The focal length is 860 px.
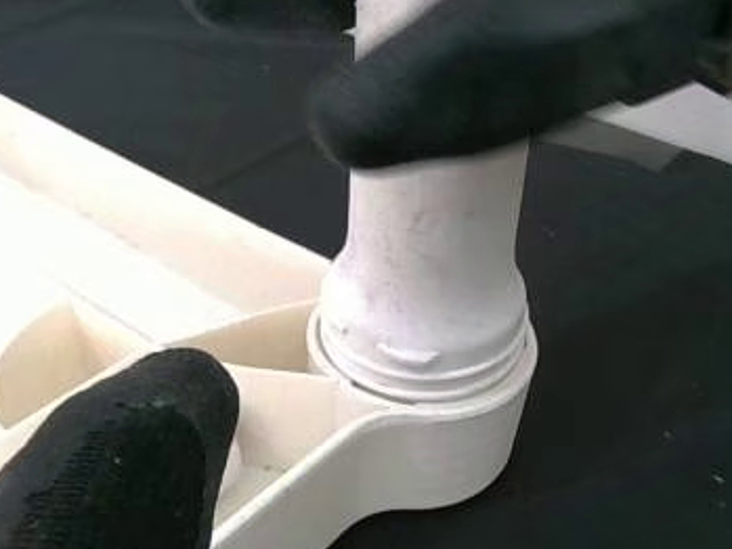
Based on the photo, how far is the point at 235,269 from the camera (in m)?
0.299

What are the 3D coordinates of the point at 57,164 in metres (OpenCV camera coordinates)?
(-0.119, -0.043, 0.346)

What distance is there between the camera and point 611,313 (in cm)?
32.2

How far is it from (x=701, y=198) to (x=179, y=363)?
0.354m

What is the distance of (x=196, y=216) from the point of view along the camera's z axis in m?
0.301

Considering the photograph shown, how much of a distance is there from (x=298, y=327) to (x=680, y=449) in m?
0.126

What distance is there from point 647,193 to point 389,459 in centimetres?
23.0

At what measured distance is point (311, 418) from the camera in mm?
234

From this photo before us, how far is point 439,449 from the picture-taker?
0.229 metres

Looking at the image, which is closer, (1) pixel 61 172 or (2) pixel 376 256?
(2) pixel 376 256

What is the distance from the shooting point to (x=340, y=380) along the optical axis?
22.8cm

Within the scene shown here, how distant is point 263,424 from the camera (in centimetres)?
24.0

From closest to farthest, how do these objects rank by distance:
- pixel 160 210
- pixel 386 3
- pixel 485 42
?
1. pixel 485 42
2. pixel 386 3
3. pixel 160 210

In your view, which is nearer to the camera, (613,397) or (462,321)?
(462,321)

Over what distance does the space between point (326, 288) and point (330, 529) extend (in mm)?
64

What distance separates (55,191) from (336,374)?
0.181 m

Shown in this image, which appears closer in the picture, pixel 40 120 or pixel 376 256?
pixel 376 256

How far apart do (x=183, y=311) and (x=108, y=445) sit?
0.771ft

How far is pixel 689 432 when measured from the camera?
10.58 inches

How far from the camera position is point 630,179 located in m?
0.410

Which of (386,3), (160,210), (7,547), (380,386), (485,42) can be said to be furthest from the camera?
(160,210)

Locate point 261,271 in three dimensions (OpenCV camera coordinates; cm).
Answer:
(-3.4, -0.1, 29.0)

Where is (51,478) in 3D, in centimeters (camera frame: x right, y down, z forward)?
(-2.5, 1.7, 7.2)
